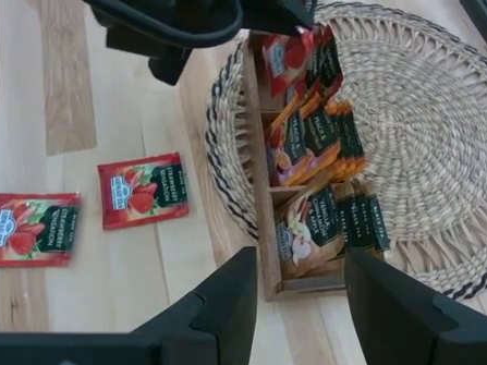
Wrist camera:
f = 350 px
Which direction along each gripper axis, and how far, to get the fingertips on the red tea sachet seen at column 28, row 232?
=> Shift 216 mm to the left, 77 mm down and 174 mm forward.
